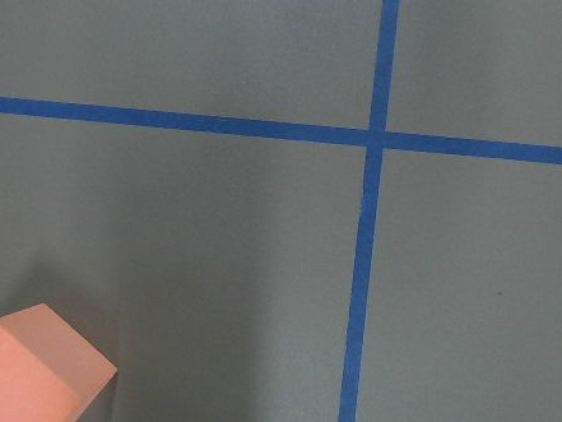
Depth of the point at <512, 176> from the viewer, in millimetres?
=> 347 millimetres
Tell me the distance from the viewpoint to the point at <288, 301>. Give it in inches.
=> 13.9 inches
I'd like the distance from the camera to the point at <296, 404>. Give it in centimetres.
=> 35.4 centimetres
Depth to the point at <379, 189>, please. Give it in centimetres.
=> 35.1 centimetres
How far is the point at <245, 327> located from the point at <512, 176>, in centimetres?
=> 18.2 centimetres
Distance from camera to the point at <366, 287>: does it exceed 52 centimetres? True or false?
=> false
